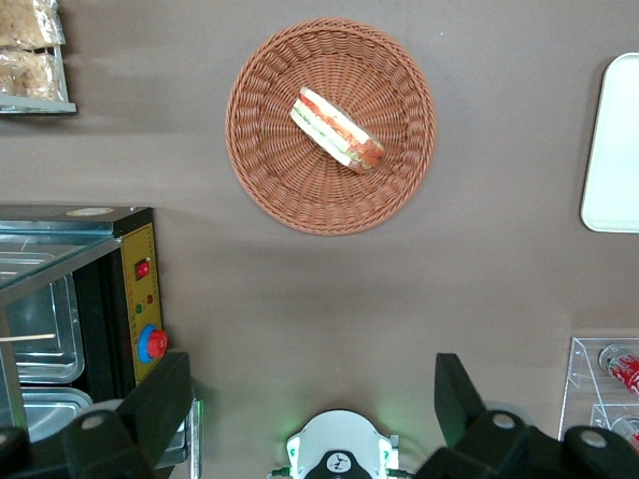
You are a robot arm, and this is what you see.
Input: displacement to the sandwich at (x=337, y=130), fingertip origin, gripper axes
Answer in metres. Round it. Reply in plain English.
Output: Travel 0.00 meters right, 0.11 meters up and 0.39 meters forward.
